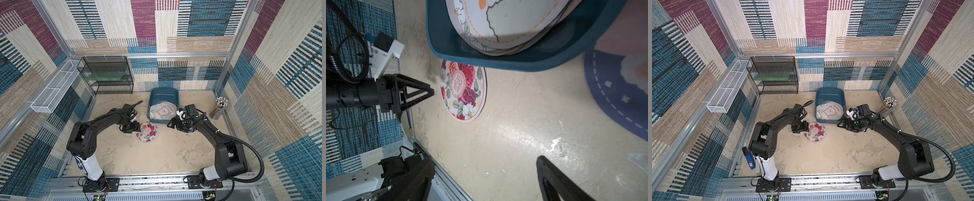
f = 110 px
Give me the in-plane correction for aiming the gripper at the dark blue coaster seen at 613,90.

Right by 13.5 centimeters and up by 4.3 centimeters.

Along the gripper's pointing direction, how far is the fingertip plane from the round floral coaster seen at 463,92?

Approx. 19.7 centimeters.

tcp to the dark blue coaster seen at 613,90 along the approach axis, how far

Approx. 4.9 centimeters.

Tell me which way, left or right, the TCP should go for the round floral coaster seen at 463,92.

Left.

